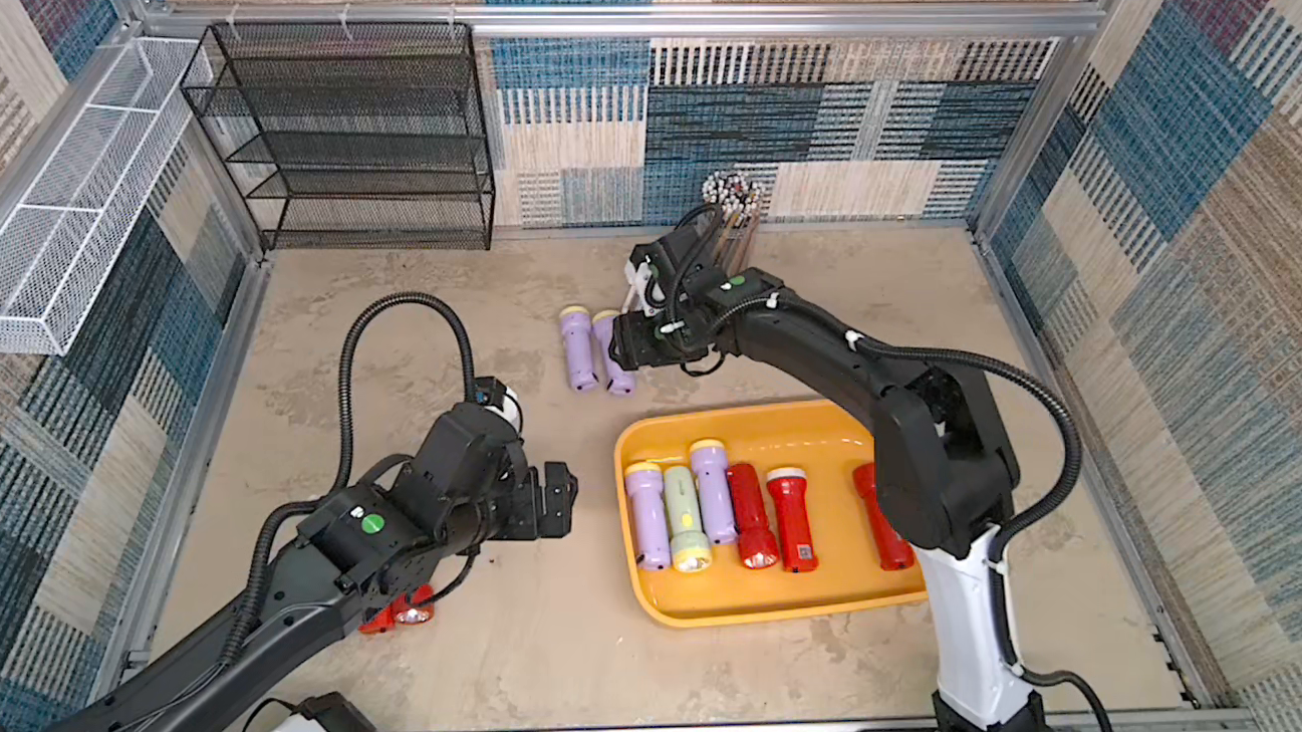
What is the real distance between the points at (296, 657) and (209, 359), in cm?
75.7
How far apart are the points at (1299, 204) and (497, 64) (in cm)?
88.3
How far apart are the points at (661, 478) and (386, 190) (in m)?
0.621
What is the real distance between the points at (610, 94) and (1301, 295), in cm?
78.7
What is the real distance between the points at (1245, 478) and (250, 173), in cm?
130.2
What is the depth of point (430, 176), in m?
1.175
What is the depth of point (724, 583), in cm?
87.5
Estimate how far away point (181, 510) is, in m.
0.995
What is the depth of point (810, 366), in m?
0.652
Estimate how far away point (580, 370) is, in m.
1.028
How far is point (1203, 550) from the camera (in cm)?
83.5
